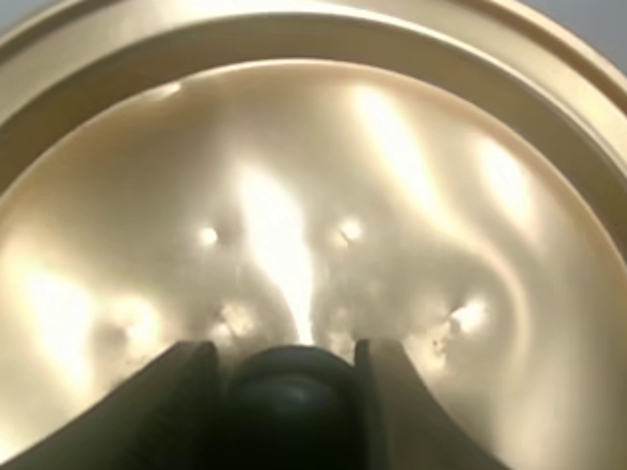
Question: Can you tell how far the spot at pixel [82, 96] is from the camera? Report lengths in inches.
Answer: 6.3

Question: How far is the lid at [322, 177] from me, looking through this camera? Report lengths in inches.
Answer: 6.3

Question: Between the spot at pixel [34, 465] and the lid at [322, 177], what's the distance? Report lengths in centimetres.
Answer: 8.8

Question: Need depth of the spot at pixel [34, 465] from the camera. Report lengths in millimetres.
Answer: 85

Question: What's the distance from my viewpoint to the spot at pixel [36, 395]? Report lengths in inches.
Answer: 6.1

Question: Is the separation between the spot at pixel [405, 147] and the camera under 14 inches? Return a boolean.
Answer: true

